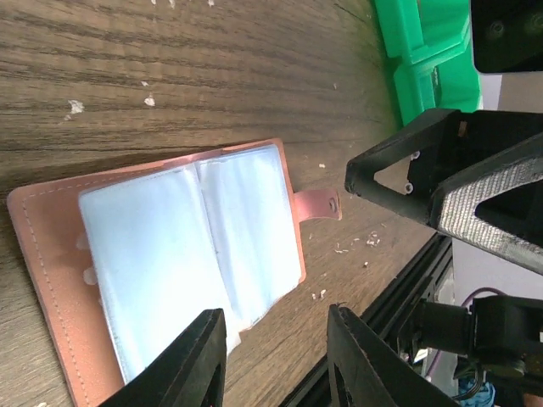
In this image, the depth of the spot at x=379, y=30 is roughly 38.7 cm.
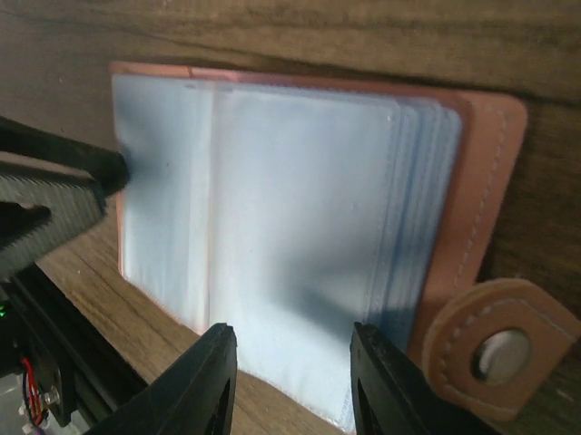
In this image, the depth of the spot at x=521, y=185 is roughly 7.3 cm.
